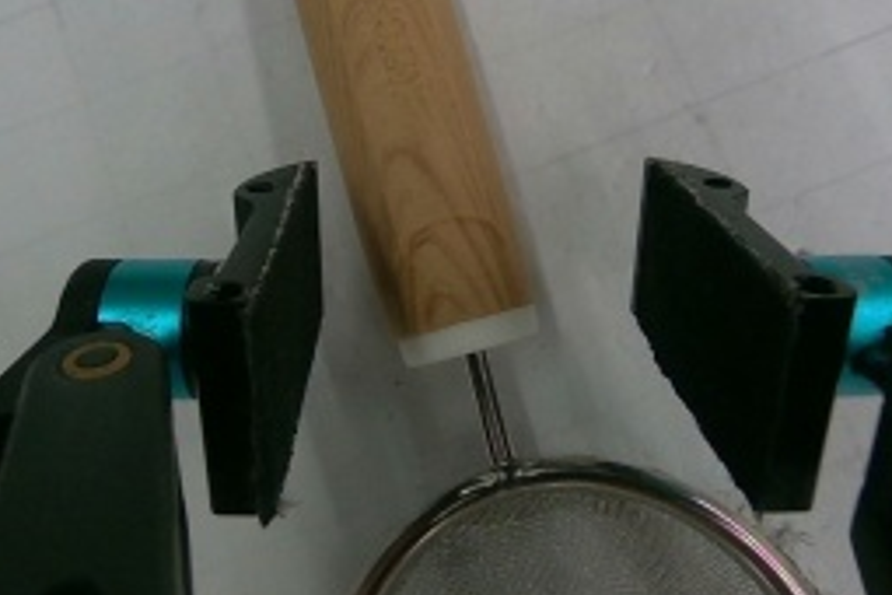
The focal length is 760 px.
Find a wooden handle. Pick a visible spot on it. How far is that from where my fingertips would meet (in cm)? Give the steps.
Where the fingertips would meet: at (461, 236), depth ≈ 11.2 cm
Wooden handle: at (383, 29), depth ≈ 10.7 cm
Ahead = object depth - fingertip depth = 10.7 - 11.2 = -0.5 cm
Right of the fingertips ≈ -1.1 cm
Down from the fingertips ≈ -2.9 cm
Distance = √(ahead² + right² + down²) = √((-0.5)² + (-1.1)² + (-2.9)²) = 3.1 cm
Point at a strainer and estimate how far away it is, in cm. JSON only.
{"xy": [557, 533], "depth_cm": 11.3}
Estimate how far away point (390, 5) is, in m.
0.108
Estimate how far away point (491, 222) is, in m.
0.102
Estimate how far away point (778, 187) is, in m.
0.119
